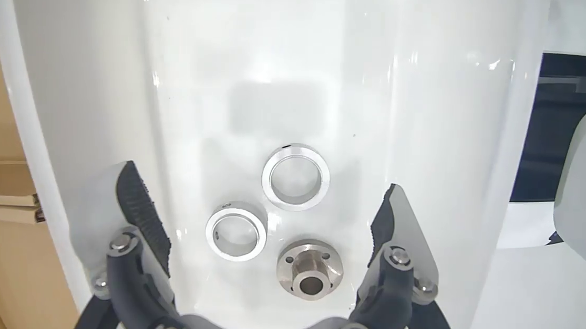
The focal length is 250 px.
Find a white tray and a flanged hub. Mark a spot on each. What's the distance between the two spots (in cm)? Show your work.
White tray: pixel (93, 105), depth ≈ 18.2 cm
Flanged hub: pixel (310, 268), depth ≈ 19.7 cm
Difference across the image ≈ 20.6 cm
Depth difference = 19.7 - 18.2 = 1.5 cm
Distance = sqrt(difference across the image^2 + depth difference^2) = sqrt(20.6^2 + 1.5^2) = 20.7 cm
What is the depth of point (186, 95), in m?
0.183
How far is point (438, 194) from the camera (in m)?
0.187
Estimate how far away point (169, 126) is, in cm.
19.1
